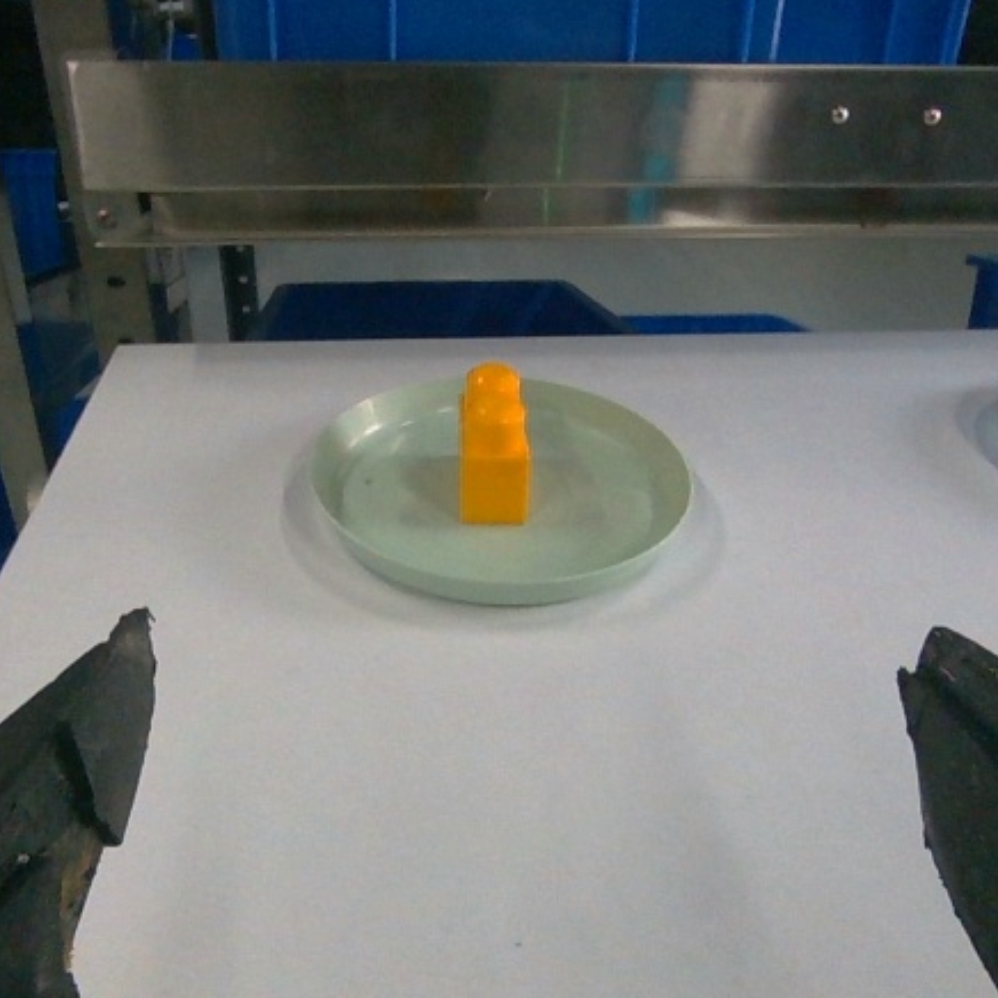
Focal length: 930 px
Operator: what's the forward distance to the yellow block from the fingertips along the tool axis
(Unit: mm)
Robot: 269 mm.
